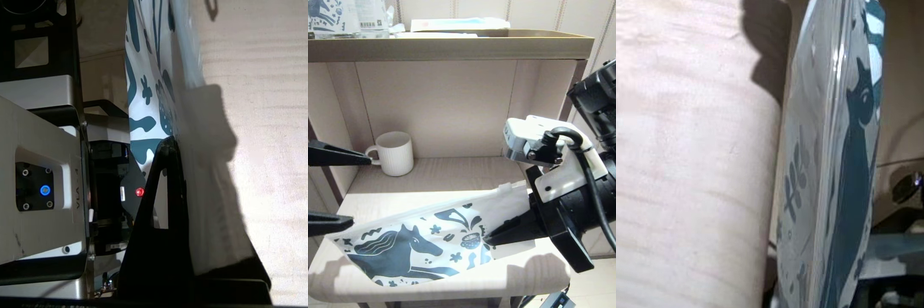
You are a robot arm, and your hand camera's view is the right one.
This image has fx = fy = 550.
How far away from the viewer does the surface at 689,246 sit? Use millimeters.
337
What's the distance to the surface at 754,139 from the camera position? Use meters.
0.388
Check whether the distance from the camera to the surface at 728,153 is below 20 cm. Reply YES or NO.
NO
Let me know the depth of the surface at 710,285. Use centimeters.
32.6
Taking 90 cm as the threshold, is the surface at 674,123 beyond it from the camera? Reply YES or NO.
NO
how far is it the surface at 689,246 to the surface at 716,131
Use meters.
0.088
